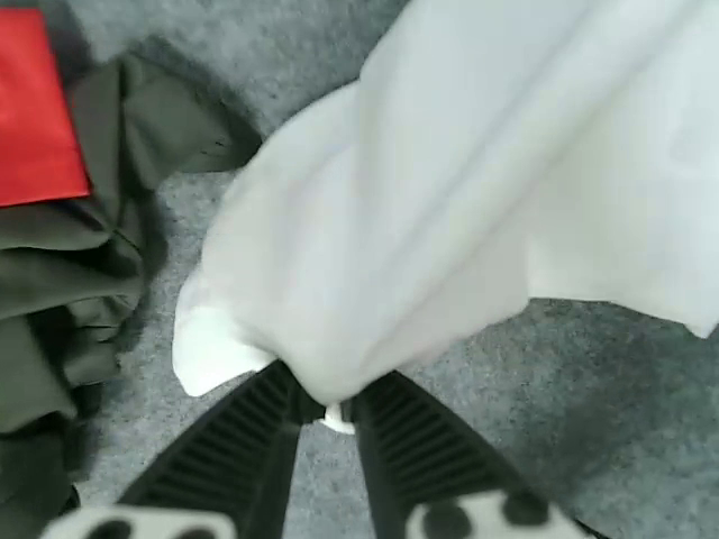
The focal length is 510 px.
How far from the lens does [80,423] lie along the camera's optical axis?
9.40 inches

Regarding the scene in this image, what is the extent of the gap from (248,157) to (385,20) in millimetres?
77

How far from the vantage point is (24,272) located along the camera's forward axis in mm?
183

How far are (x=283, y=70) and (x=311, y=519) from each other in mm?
208

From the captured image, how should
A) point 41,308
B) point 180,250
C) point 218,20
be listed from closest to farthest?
point 41,308, point 218,20, point 180,250

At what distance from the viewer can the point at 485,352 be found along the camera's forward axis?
8.88 inches

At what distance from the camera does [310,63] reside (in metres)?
0.206

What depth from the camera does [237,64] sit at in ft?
0.682

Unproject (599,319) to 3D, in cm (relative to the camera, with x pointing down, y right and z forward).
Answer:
(2.1, 10.4, 21.9)

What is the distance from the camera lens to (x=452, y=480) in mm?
86

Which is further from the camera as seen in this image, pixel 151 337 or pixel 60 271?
pixel 151 337

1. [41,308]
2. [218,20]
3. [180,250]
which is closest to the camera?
[41,308]

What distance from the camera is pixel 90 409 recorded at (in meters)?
0.243

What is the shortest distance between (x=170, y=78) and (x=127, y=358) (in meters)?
0.129

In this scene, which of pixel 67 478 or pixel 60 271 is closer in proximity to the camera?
pixel 60 271

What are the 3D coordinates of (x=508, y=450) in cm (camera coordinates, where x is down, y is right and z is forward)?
(8.3, 7.0, 23.5)

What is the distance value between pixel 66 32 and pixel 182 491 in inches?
8.15

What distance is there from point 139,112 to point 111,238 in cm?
5.0

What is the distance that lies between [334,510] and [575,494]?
114 millimetres

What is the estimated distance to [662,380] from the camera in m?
0.222

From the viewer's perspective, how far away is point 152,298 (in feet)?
0.762

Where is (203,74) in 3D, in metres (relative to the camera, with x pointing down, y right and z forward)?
(-0.081, -0.063, 0.210)
